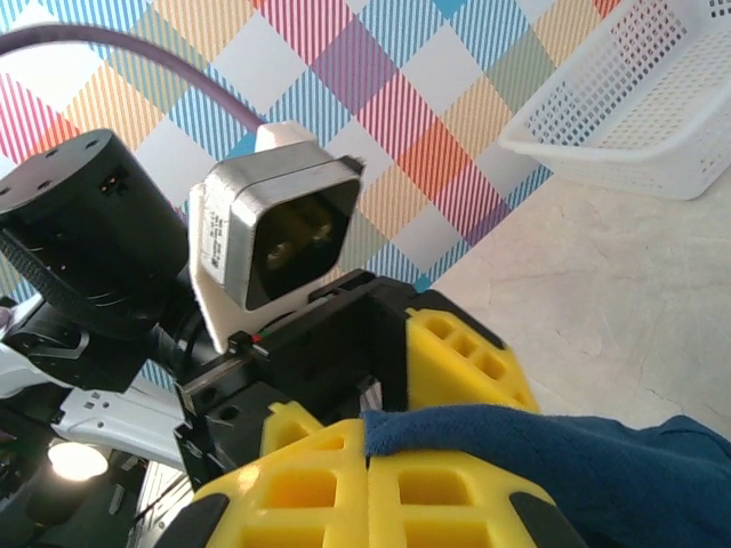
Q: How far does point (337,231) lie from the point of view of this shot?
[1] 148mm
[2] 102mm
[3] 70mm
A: 1
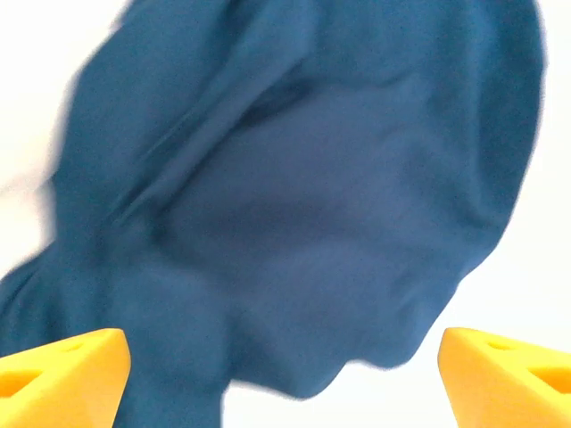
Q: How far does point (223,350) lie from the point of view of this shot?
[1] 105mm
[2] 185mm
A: 2
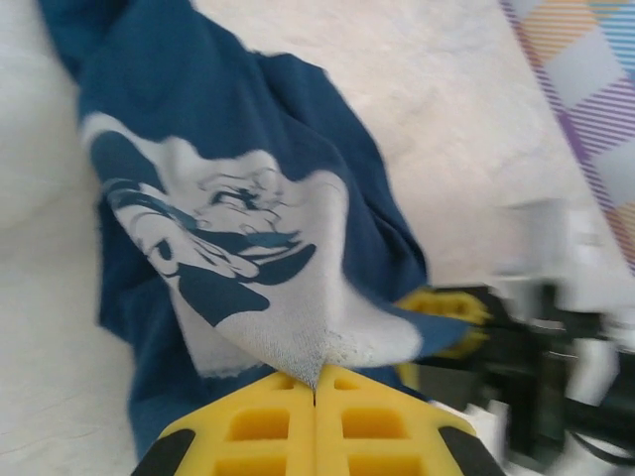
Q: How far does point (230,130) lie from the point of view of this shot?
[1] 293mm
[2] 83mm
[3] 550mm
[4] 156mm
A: 1
